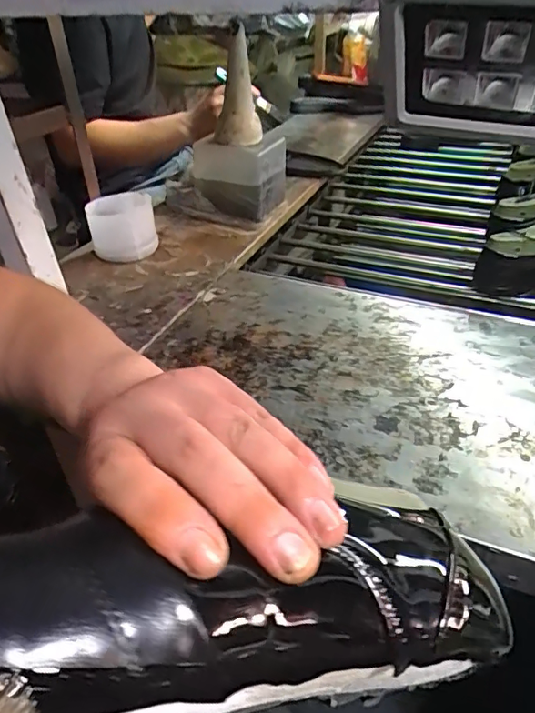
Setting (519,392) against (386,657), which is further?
(519,392)

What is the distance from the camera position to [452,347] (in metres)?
0.530

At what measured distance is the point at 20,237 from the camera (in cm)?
54.9

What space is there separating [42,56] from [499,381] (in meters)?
0.734

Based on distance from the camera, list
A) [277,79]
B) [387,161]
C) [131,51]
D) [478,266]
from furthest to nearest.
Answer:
[277,79] → [387,161] → [131,51] → [478,266]

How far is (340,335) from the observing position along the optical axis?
22.04 inches

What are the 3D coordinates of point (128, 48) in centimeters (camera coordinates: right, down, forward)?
(-29.6, -65.8, 109.4)

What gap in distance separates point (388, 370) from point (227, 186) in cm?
44.7

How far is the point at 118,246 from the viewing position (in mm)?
714

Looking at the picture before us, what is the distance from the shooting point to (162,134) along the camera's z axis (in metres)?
1.108

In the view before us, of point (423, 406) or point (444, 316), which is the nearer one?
point (423, 406)

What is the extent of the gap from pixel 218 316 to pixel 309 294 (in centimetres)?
11.4

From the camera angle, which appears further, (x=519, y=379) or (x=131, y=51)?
(x=131, y=51)

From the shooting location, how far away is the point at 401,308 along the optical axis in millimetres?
594

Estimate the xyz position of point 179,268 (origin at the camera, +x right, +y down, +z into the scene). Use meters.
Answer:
(-0.121, -0.121, 0.706)

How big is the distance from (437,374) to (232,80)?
0.523 m

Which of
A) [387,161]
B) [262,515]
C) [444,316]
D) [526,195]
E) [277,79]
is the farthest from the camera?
[277,79]

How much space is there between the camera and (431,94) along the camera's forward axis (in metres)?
0.283

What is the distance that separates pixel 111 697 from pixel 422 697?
856 mm

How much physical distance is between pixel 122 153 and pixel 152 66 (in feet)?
0.794

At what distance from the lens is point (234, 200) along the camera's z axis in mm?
804

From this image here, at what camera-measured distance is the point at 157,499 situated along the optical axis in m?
0.155

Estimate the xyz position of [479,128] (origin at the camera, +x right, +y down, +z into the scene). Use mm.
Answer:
(117, -126, 283)
